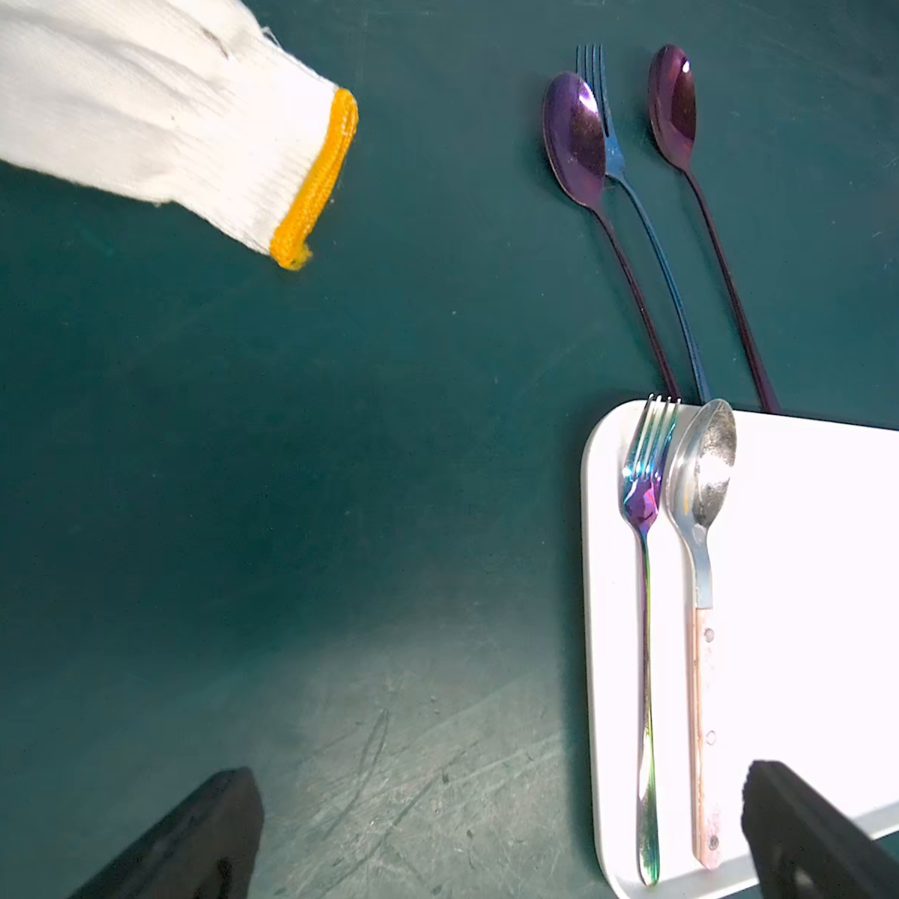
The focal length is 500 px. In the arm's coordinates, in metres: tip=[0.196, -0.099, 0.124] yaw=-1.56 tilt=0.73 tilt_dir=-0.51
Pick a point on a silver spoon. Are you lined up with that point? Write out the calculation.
Silver spoon: at (699, 476)
Spot straight below the gripper: (387, 648)
Error right in the image ≈ 0.142 m
Error up in the image ≈ 0.069 m
Image right, in the arm's axes = (cos(yaw), sin(yaw)) = (cos(-1.56), sin(-1.56)) = (0.011, -1.000)
Image up, in the arm's axes = (-sin(yaw), cos(yaw)) = (1.000, 0.011)
Move = error right * image right + error up * image up = 0.142 * (0.011, -1.000) + 0.069 * (1.000, 0.011) = (0.071, -0.141) m
New position = tip + move = (0.196, -0.099) + (0.071, -0.141) = (0.267, -0.240) m
Length of the move = sqrt(0.071^2 + (-0.141)^2) = 0.158 m
Lined up (within 0.02 m)? 0.158 >= 0.02, so no
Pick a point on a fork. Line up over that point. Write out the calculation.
Fork: at (589, 51)
Spot straight below the gripper: (387, 648)
Error right in the image ≈ 0.097 m
Error up in the image ≈ 0.288 m
Image right, in the arm's axes = (cos(yaw), sin(yaw)) = (cos(-1.56), sin(-1.56)) = (0.011, -1.000)
Image up, in the arm's axes = (-sin(yaw), cos(yaw)) = (1.000, 0.011)
Move = error right * image right + error up * image up = 0.097 * (0.011, -1.000) + 0.288 * (1.000, 0.011) = (0.289, -0.094) m
New position = tip + move = (0.196, -0.099) + (0.289, -0.094) = (0.485, -0.193) m
Length of the move = sqrt(0.289^2 + (-0.094)^2) = 0.304 m
Lined up before moving (within 0.02 m)? 0.304 >= 0.02, so no
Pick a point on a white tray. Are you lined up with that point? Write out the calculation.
White tray: at (849, 641)
Spot straight below the gripper: (387, 648)
Error right in the image ≈ 0.270 m
Error up in the image ≈ -0.014 m
Image right, in the arm's axes = (cos(yaw), sin(yaw)) = (cos(-1.56), sin(-1.56)) = (0.011, -1.000)
Image up, in the arm's axes = (-sin(yaw), cos(yaw)) = (1.000, 0.011)
Move = error right * image right + error up * image up = 0.270 * (0.011, -1.000) + (-0.014) * (1.000, 0.011) = (-0.011, -0.270) m
New position = tip + move = (0.196, -0.099) + (-0.011, -0.270) = (0.185, -0.369) m
Length of the move = sqrt((-0.011)^2 + (-0.270)^2) = 0.270 m
Lined up (within 0.02 m)? 0.270 >= 0.02, so no
